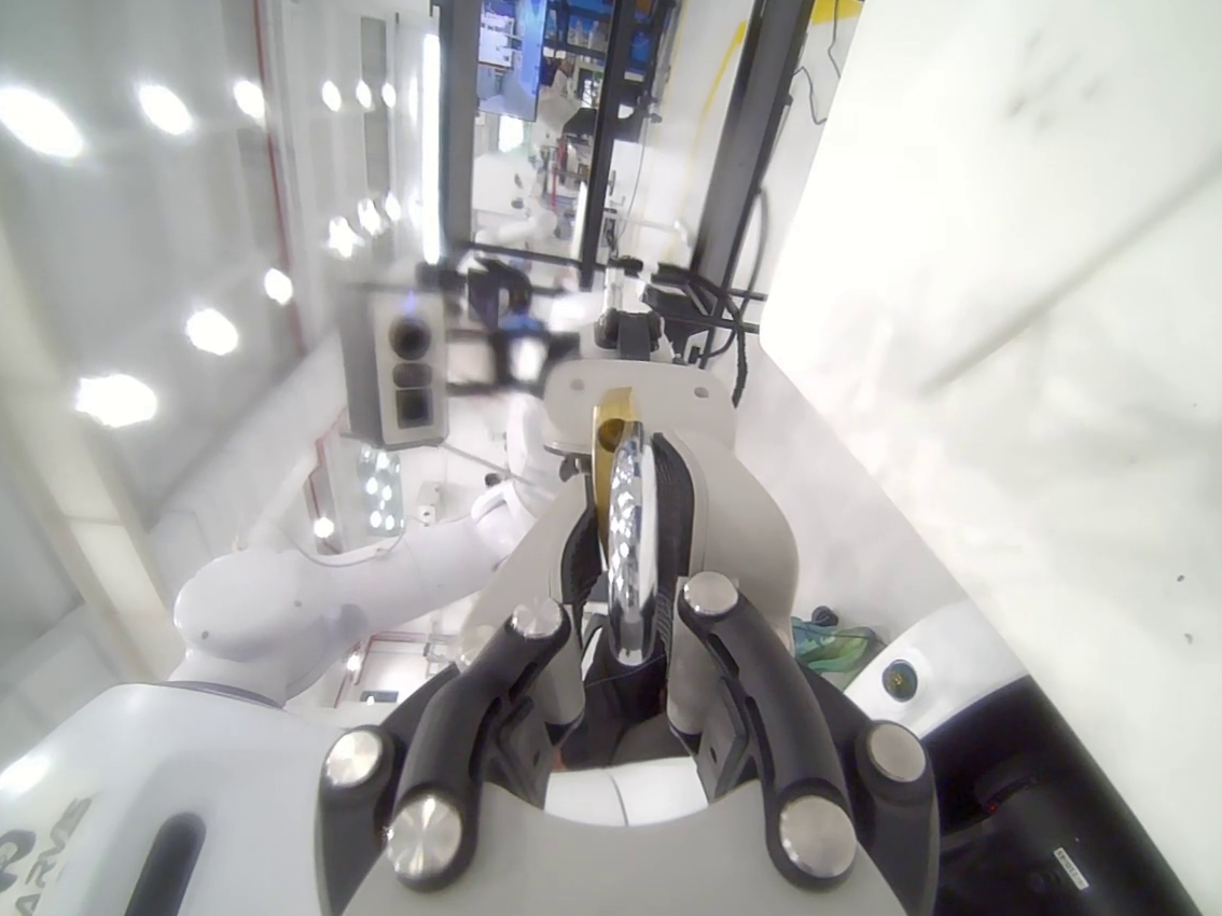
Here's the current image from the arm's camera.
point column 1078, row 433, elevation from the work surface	0 cm
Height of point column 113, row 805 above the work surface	44 cm
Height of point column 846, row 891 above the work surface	19 cm
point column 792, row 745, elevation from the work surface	19 cm
